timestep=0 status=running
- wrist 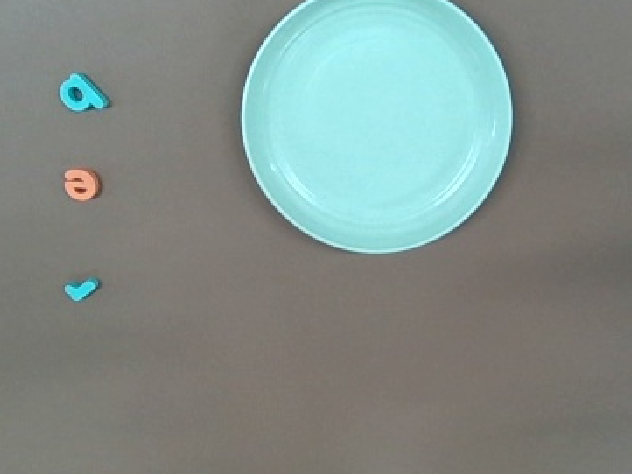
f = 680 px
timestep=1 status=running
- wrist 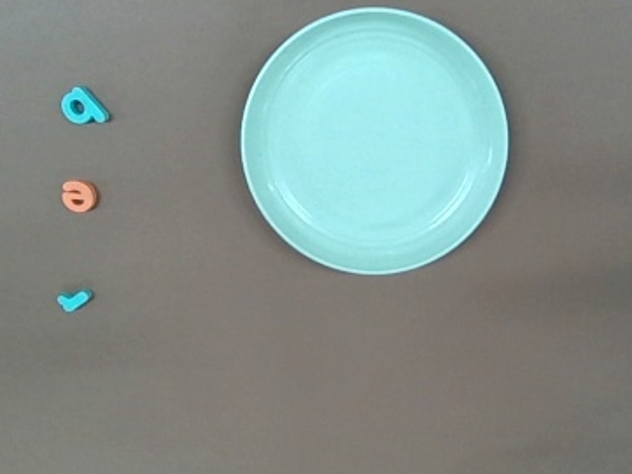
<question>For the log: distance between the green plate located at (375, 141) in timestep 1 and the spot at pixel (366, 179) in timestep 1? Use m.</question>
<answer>~0.031m</answer>
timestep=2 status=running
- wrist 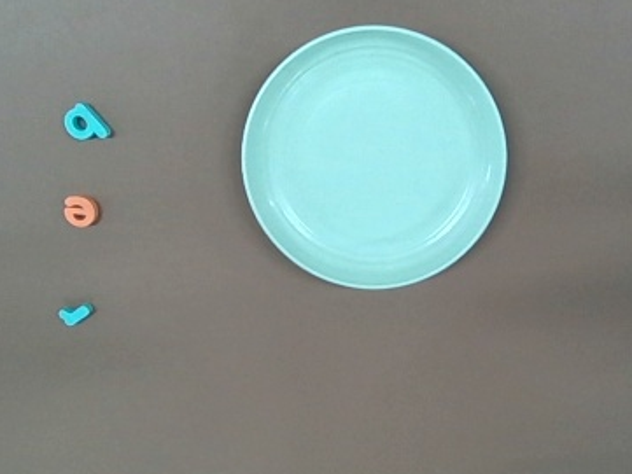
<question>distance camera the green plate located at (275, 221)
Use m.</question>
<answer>~0.537m</answer>
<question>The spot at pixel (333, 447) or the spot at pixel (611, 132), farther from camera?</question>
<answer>the spot at pixel (333, 447)</answer>
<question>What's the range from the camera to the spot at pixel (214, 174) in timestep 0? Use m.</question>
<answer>~0.548m</answer>
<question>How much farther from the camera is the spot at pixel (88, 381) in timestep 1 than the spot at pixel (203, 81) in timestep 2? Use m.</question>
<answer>0.082m</answer>
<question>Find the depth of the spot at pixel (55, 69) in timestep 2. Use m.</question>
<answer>~0.537m</answer>
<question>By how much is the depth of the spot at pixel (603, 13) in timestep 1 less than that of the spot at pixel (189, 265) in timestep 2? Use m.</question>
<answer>0.083m</answer>
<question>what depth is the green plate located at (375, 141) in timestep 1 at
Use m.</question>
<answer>~0.525m</answer>
